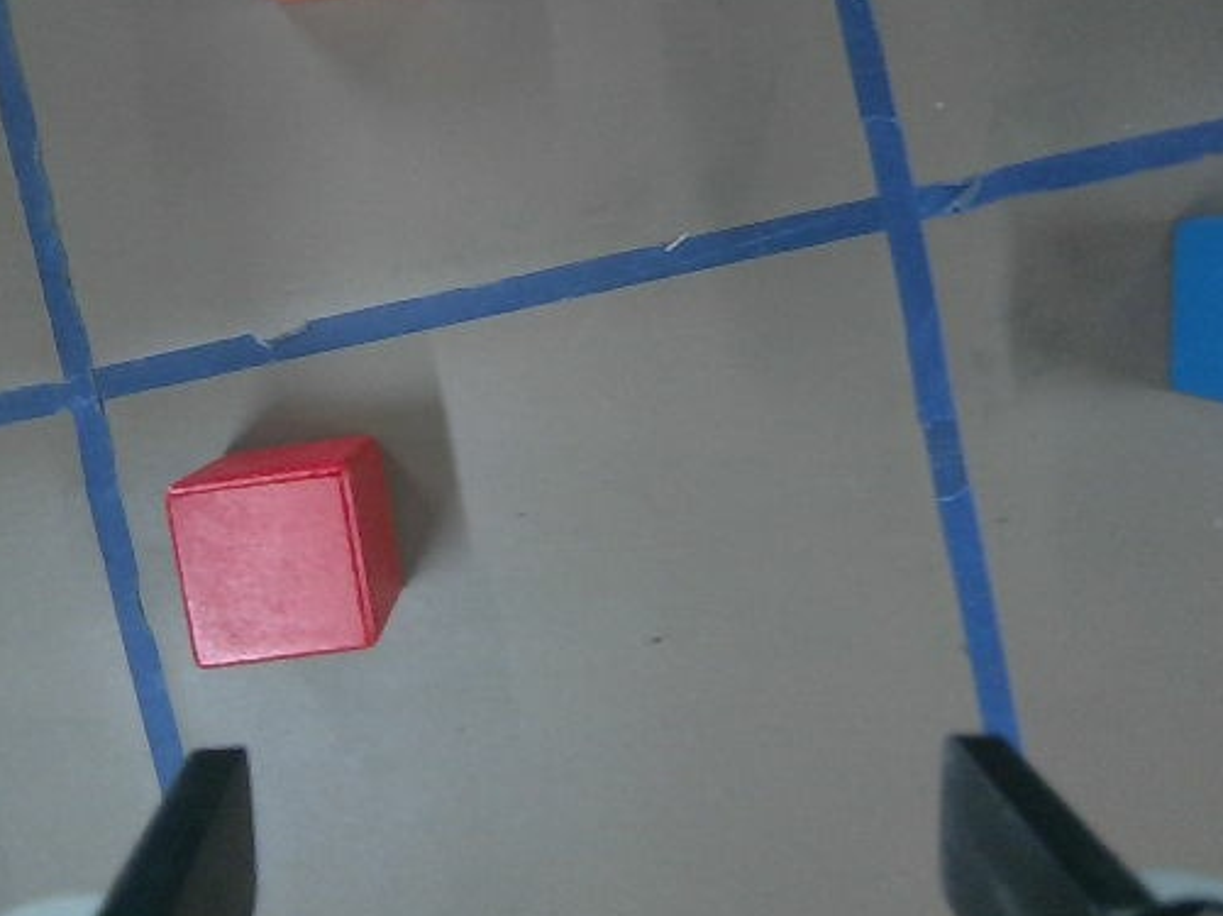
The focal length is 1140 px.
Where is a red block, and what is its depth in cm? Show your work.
Location: (286, 545)
Endpoints: (180, 567), (393, 538)
Size in the image = √((393 − 180)² + (567 − 538)²) = 215 px
Real size ≈ 5.9 cm
Distance from the camera = focal length × real size ÷ size in the image = 1140 × 5.9 ÷ 215 = 31.3 cm
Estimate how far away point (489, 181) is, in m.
0.328
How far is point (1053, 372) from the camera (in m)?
0.324
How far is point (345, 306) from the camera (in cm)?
33.4
